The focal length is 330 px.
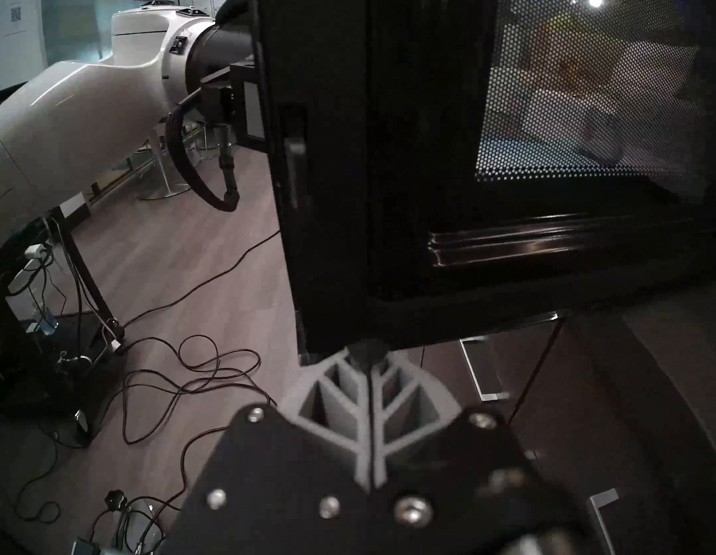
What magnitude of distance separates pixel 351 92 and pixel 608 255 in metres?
0.152

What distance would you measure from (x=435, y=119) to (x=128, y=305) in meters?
1.790

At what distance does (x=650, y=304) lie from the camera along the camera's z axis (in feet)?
0.614

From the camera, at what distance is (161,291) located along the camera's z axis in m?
1.560

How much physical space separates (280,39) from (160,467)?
1.192 m

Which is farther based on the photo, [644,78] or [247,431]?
[644,78]

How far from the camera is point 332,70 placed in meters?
0.088

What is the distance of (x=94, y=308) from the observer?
1163mm

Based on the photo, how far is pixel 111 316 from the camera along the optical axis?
1.214m

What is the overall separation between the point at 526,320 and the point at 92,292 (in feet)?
4.697

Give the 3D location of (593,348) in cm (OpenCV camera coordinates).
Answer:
(17.0, 5.3, 21.4)

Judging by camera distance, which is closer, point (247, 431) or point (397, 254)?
point (247, 431)

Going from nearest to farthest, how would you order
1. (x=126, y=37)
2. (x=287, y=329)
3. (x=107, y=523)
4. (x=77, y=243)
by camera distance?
(x=126, y=37) → (x=107, y=523) → (x=287, y=329) → (x=77, y=243)

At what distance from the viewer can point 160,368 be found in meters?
1.194

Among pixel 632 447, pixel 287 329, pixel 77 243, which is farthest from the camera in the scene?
pixel 77 243

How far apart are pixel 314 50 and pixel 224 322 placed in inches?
56.77

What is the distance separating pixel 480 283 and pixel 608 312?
0.123 m

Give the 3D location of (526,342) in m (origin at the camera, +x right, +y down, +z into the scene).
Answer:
(0.173, 0.068, 0.318)

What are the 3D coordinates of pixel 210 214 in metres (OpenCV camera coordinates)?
(-1.034, -0.438, 2.203)

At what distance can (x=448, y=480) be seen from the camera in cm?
5.5

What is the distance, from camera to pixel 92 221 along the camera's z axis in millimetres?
2221

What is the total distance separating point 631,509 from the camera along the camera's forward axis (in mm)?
166
